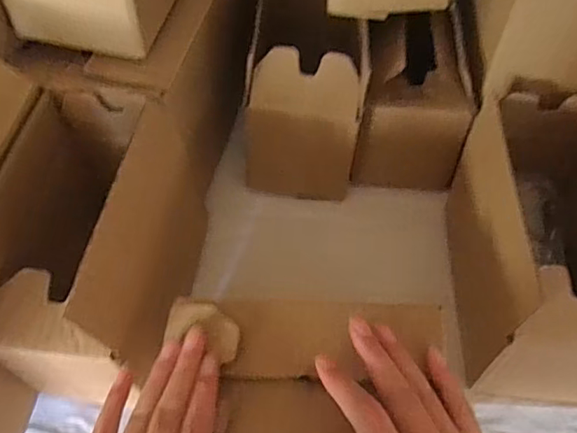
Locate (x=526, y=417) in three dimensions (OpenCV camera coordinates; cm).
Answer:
(18.6, 15.7, 41.8)

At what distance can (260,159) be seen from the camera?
500 millimetres

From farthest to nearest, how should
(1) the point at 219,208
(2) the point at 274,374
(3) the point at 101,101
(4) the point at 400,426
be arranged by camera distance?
(1) the point at 219,208, (3) the point at 101,101, (2) the point at 274,374, (4) the point at 400,426

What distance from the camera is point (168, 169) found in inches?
15.91

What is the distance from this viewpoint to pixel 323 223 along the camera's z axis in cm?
52.8

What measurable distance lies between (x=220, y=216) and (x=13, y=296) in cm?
20.6

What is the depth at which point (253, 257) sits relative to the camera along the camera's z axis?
0.504 metres

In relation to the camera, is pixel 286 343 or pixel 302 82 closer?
pixel 286 343

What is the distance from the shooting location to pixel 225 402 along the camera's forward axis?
31.1cm

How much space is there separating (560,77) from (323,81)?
6.97 inches

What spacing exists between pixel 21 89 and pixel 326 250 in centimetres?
29.3

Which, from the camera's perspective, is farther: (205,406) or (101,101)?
(101,101)

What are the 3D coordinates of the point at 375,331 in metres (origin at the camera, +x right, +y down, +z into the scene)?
(0.051, 0.068, 0.317)

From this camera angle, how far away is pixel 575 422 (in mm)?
416

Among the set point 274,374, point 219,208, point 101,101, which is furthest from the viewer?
point 219,208

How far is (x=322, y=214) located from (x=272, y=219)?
1.99 inches

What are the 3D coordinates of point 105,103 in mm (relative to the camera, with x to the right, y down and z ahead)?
(-135, -84, 398)

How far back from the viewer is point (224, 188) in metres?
0.525

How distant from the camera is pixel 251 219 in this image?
1.683ft

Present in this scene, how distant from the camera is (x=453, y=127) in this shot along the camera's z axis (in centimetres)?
44.7

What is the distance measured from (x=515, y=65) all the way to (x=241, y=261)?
0.283 metres

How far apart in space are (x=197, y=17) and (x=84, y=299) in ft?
0.809
